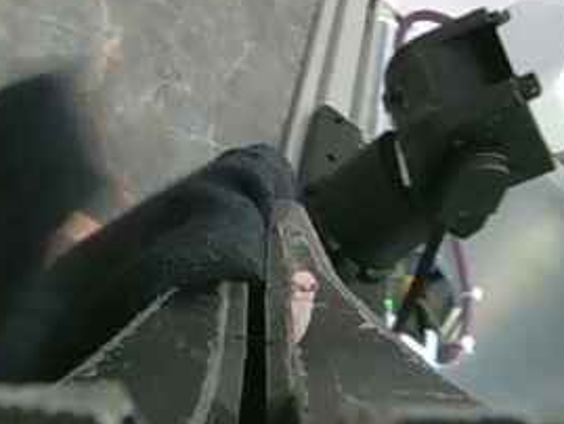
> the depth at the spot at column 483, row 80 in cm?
Looks like 43.3 centimetres.
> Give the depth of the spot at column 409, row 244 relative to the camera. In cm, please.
49.6 centimetres.
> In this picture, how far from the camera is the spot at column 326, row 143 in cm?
Roughly 56.9 centimetres from the viewpoint.
